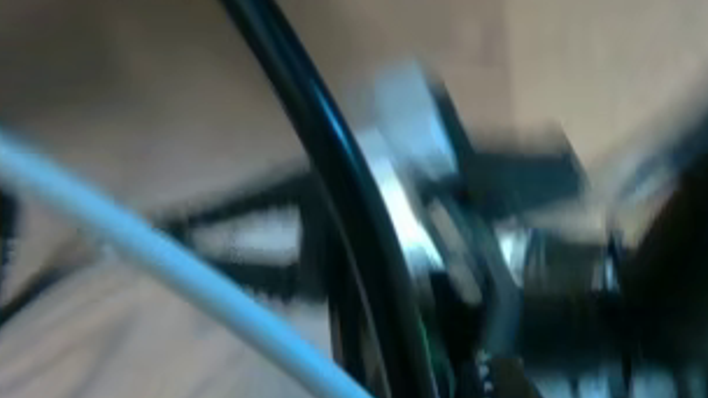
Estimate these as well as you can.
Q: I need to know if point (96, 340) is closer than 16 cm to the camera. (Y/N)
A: N
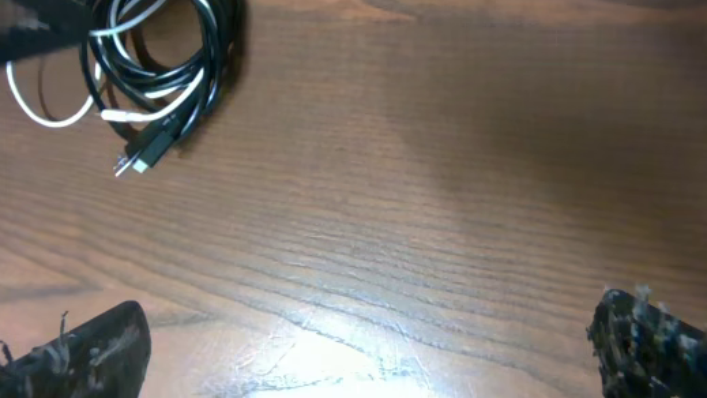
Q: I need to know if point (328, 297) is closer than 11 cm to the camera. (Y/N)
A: N
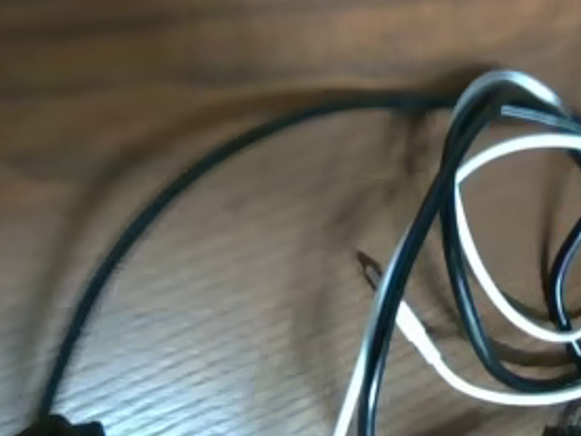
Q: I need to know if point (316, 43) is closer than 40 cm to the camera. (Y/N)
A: Y
